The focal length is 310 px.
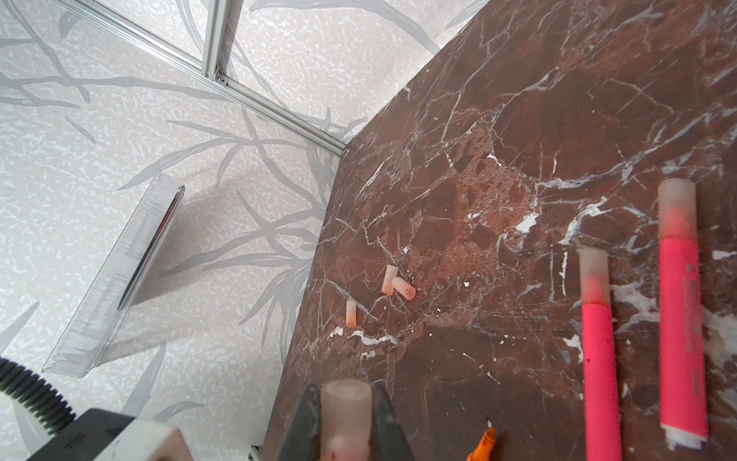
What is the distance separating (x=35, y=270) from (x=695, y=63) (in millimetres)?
913

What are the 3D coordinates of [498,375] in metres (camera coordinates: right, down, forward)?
(0.103, 0.109, 0.268)

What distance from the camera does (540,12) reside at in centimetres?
37.8

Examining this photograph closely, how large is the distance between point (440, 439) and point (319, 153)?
75.6cm

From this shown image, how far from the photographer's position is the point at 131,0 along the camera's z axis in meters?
0.627

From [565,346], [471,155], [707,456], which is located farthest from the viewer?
[471,155]

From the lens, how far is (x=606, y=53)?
0.288m

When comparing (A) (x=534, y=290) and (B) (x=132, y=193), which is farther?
(B) (x=132, y=193)

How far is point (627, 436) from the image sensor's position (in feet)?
0.635

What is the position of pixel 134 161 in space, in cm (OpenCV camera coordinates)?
(-52.6, -14.5, 65.1)

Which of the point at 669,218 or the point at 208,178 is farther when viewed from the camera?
the point at 208,178

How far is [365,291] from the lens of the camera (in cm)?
49.5

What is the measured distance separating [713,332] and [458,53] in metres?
0.456

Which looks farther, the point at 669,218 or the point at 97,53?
the point at 97,53

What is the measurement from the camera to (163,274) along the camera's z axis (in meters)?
0.644

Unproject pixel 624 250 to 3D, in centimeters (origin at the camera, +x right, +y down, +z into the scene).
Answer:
(16.9, 1.2, 22.6)

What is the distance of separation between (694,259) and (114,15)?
40.01 inches

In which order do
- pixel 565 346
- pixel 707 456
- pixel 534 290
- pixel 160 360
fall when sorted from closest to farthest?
pixel 707 456 → pixel 565 346 → pixel 534 290 → pixel 160 360

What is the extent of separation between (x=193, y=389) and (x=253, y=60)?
700mm

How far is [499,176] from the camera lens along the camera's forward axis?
343 mm

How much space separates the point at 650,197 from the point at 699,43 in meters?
0.107

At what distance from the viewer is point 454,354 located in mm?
311

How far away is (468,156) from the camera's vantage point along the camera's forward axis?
0.397 metres
